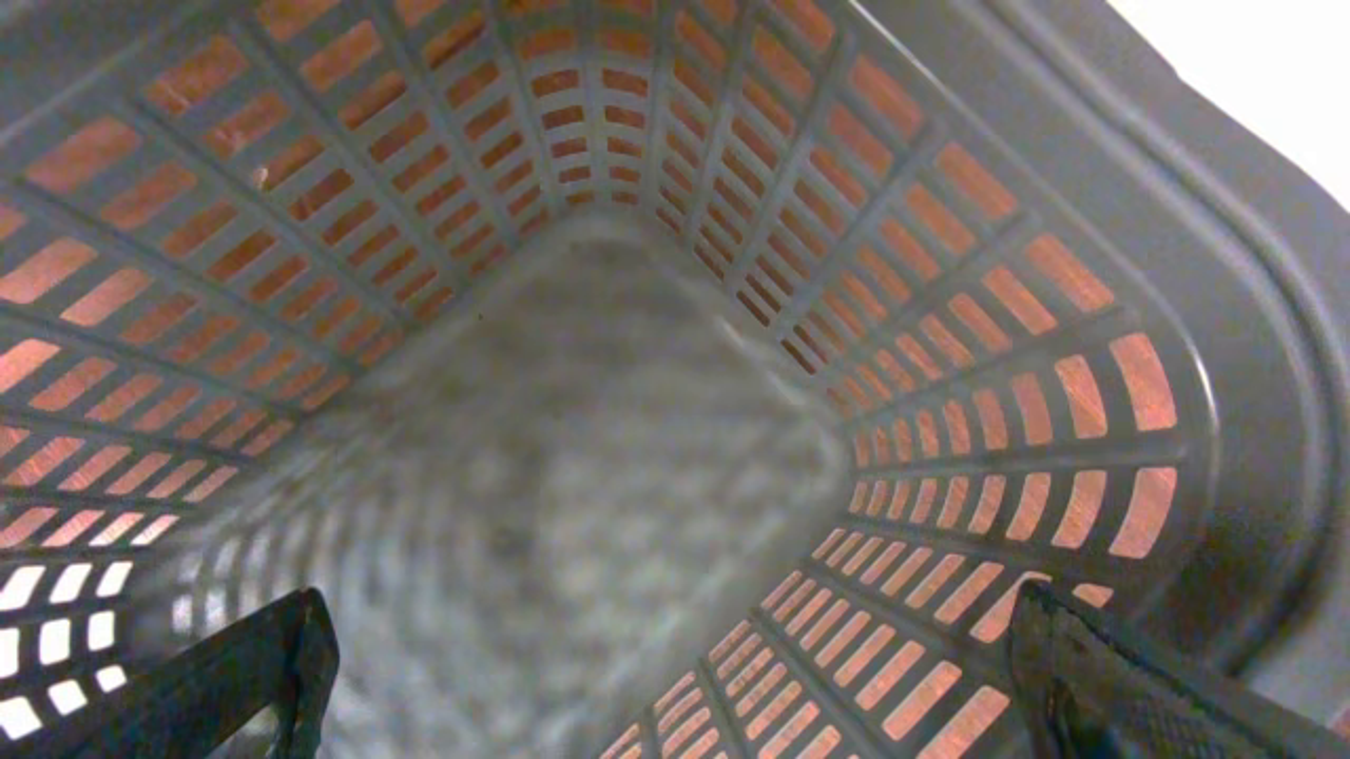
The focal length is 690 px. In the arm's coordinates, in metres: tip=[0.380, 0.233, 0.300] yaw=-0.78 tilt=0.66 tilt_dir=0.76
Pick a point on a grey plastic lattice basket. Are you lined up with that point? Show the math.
Grey plastic lattice basket: at (728, 211)
Going straight down, the gripper lands at: (659, 550)
Gap right in the picture ~ 0.030 m
Gap up in the picture ~ 0.159 m
Picture right, in the arm's axes = (cos(yaw), sin(yaw)) = (cos(-0.78), sin(-0.78)) = (0.711, -0.703)
Picture up, in the arm's axes = (-sin(yaw), cos(yaw)) = (0.703, 0.711)
Move = gap right * picture right + gap up * picture up = 0.030 * (0.711, -0.703) + 0.159 * (0.703, 0.711) = (0.133, 0.092) m
Target = tip + move = (0.380, 0.233) + (0.133, 0.092) = (0.513, 0.325) m
Distance to move = sqrt(0.133**2 + 0.092**2) = 0.162 m
Lined up (within 0.02 m)? 0.162 >= 0.02, so no
